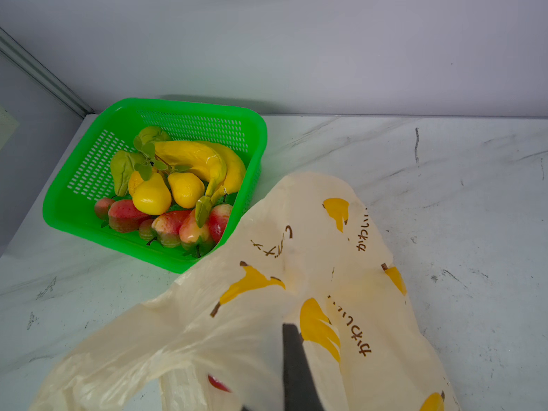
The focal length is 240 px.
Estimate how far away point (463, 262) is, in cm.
33.1
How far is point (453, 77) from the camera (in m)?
0.38
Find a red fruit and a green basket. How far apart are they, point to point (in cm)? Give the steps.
Red fruit: pixel (126, 217), depth ≈ 42.6 cm
Green basket: pixel (230, 126), depth ≈ 42.4 cm
Gap in the image plane ≈ 24.5 cm
Depth gap = 42.6 - 42.4 = 0.2 cm
Distance = √(gap in the image plane² + depth gap²) = √(24.5² + 0.2²) = 24.5 cm
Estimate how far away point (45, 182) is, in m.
0.61
